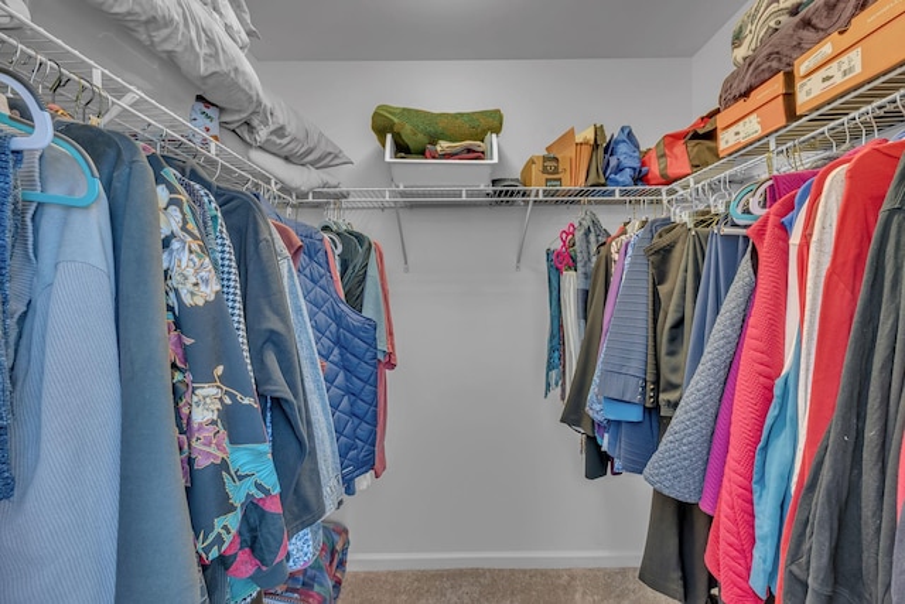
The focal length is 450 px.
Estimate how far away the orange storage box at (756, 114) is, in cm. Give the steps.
Edge pixels: (716, 142), (793, 91)
Real size ≈ 23.9 cm
Size in pixels = sqrt((793 - 716)^2 + (142 - 91)^2) = 92 px
Distance from the camera = focal length * real size / size in pixels = 450 * 23.9 / 92 = 116.9 cm
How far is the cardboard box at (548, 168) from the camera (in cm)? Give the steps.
Edge pixels: (520, 171), (570, 171)
Real size ≈ 20.3 cm
Size in pixels = 570 - 520 = 50 px
Distance from the camera = focal length * real size / size in pixels = 450 * 20.3 / 50 = 182.7 cm
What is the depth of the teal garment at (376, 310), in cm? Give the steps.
Edge pixels: (372, 245), (382, 360)
Real size ≈ 40.0 cm
Size in pixels = sqrt((382 - 372)^2 + (360 - 245)^2) = 115 px
Distance from the camera = focal length * real size / size in pixels = 450 * 40.0 / 115 = 156.5 cm
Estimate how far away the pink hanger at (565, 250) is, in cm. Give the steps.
Edge pixels: (568, 223), (567, 270)
Real size ≈ 19.9 cm
Size in pixels = sqrt((568 - 567)^2 + (270 - 223)^2) = 47 px
Distance from the camera = focal length * real size / size in pixels = 450 * 19.9 / 47 = 190.5 cm
